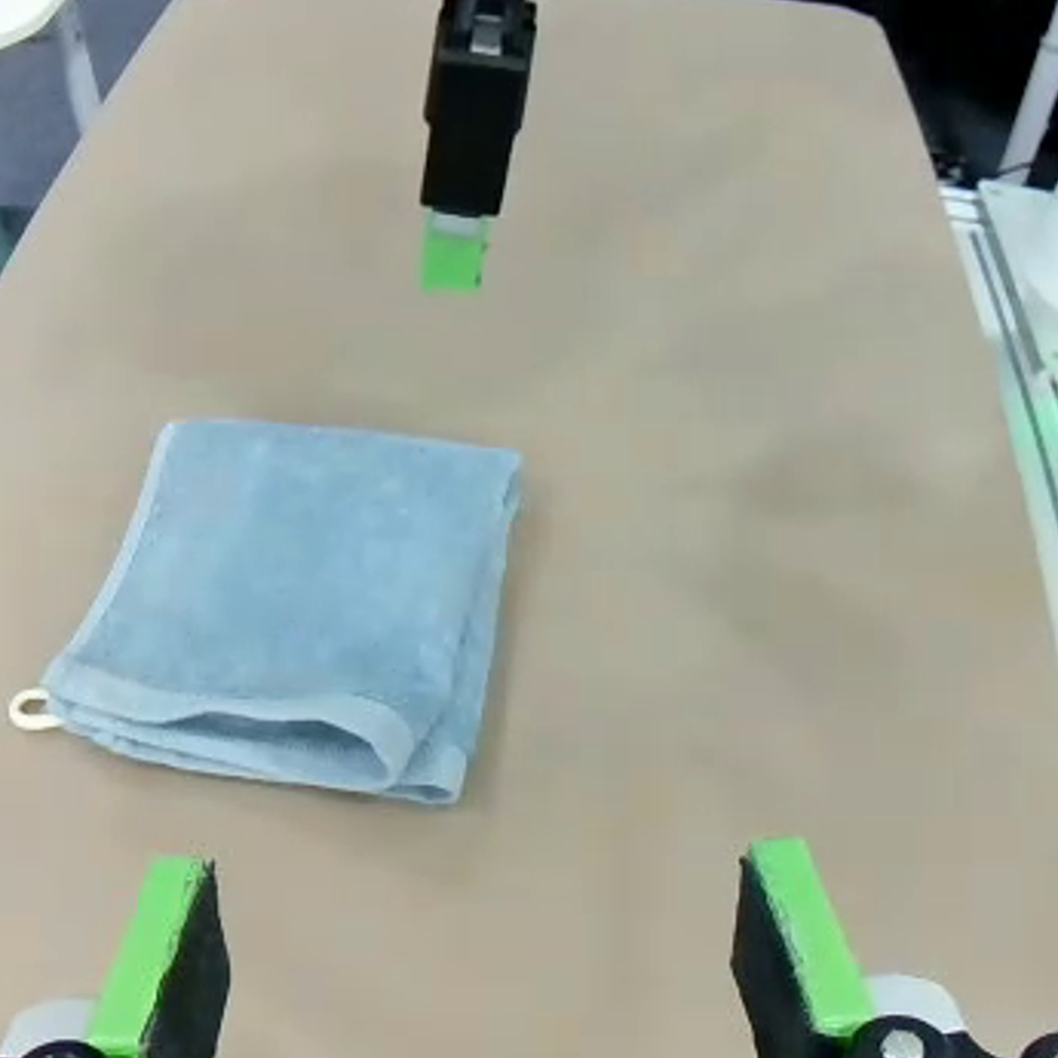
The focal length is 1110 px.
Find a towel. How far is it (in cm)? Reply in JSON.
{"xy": [286, 630], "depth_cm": 49.0}
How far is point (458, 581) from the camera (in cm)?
50.1
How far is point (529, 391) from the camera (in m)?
0.57
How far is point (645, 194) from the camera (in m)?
0.67
